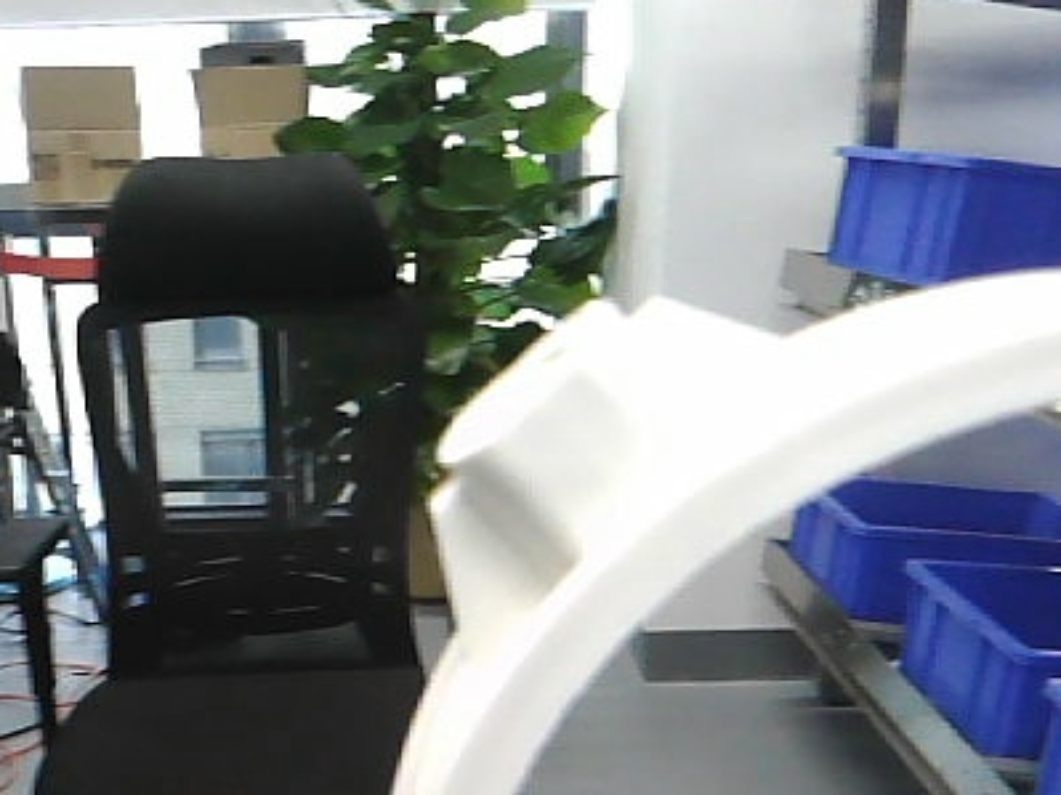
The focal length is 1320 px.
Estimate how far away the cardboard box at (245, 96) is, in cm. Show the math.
True span ≈ 23.1 cm
Edge pixels: (198, 98), (307, 94)
Apparent span = sqrt((307 - 198)^2 + (98 - 94)^2) = 109 px
Depth = focal length * true span / apparent span = 1320 * 23.1 / 109 = 279.7 cm
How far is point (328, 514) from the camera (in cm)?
184.5
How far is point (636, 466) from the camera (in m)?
0.09
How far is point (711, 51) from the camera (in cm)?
225.3
